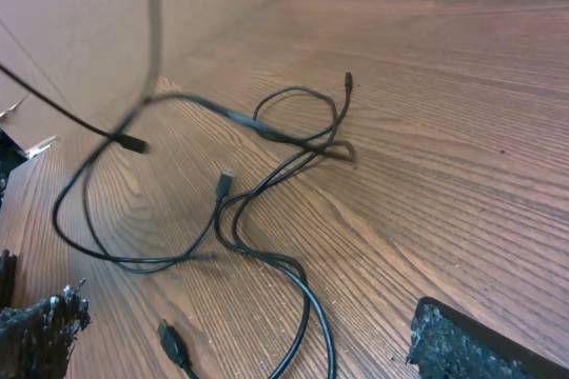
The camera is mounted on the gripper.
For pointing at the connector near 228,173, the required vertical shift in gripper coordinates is down.
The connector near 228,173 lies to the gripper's left.
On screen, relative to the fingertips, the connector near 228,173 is higher.
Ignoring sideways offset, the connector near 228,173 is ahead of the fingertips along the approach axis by 318 millimeters.
